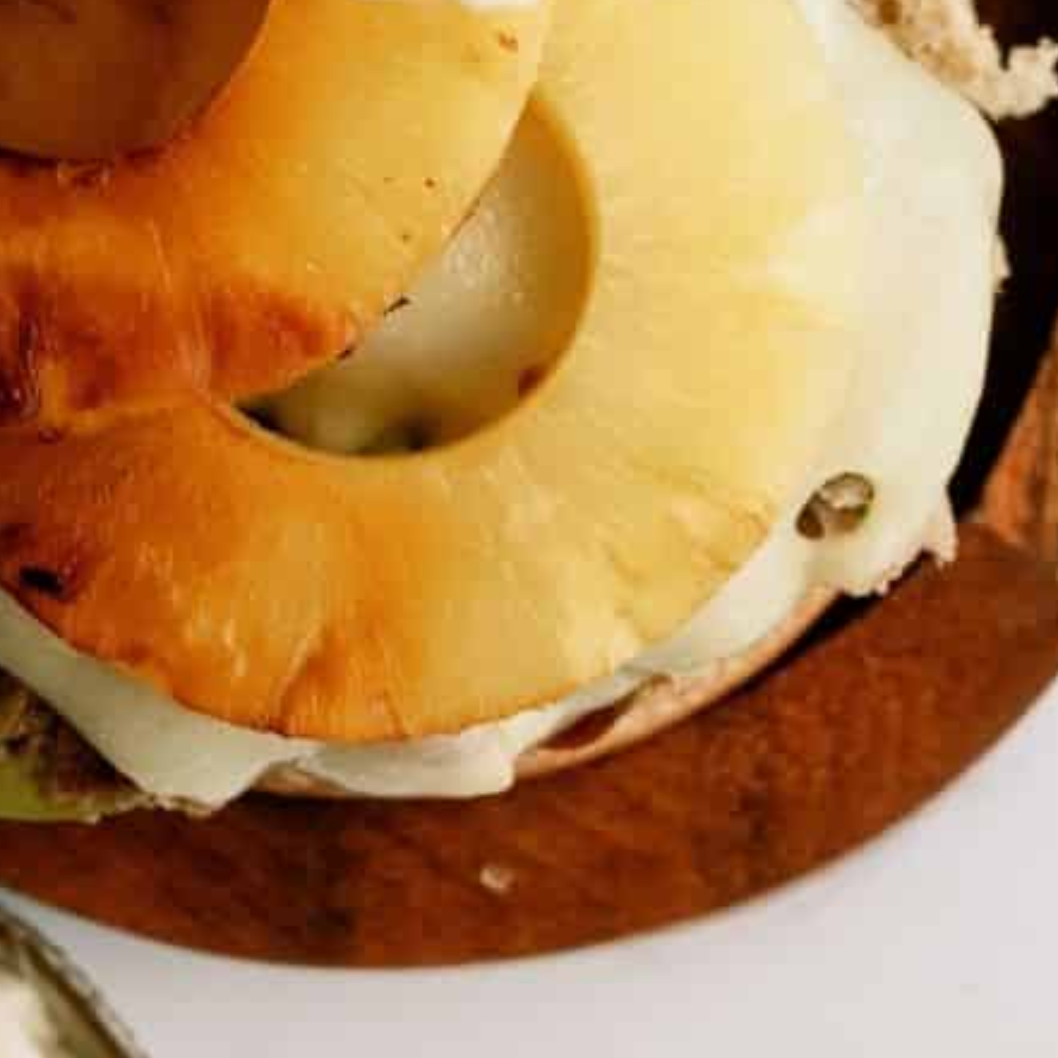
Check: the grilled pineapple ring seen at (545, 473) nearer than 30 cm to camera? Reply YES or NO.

NO

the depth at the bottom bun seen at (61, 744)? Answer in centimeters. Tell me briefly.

46.9 cm from the camera.

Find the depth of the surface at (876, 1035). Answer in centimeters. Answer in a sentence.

It's roughly 50.8 cm from the lens.

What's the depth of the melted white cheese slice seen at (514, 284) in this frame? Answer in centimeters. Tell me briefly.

Looks like 43.9 cm.

